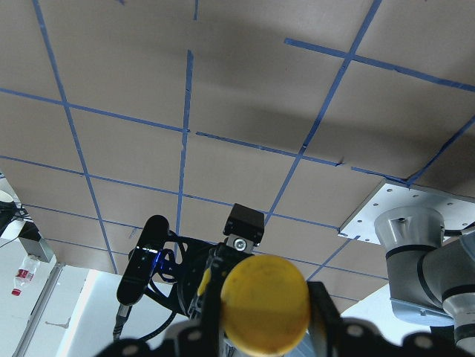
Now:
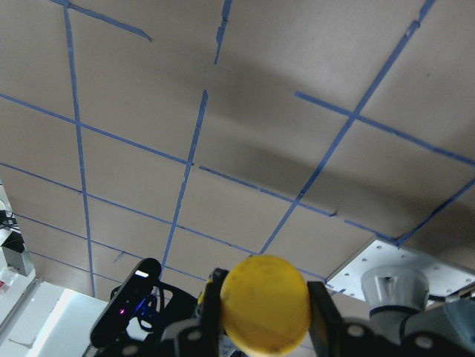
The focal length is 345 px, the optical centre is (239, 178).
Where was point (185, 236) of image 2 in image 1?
[193, 205]
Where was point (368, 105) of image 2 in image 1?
[363, 43]
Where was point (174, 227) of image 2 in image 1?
[180, 196]
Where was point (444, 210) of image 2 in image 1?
[454, 144]
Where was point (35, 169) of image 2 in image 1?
[33, 157]
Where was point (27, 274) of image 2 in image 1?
[48, 261]
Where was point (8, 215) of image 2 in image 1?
[18, 206]
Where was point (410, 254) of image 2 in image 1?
[422, 193]
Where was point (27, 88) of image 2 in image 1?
[6, 74]
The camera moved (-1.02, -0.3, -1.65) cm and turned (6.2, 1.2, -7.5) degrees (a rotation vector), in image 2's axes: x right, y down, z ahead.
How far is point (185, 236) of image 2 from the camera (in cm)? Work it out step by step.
In image 1: (193, 205)
Lens distortion: small
Corrected for the turn = (193, 205) rotated by (-6.2, -1.2, 7.5) degrees = (179, 236)
Parallax in x = 179 - 185 = -6 px, too small to triangulate
Depth ≈ 93.0 cm
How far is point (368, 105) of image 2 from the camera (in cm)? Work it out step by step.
In image 1: (363, 43)
Lens distortion: small
Corrected for the turn = (363, 43) rotated by (-6.2, -1.2, 7.5) degrees = (365, 101)
Parallax in y = 101 - 105 = -4 px, too small to triangulate
Depth ≈ 54.1 cm
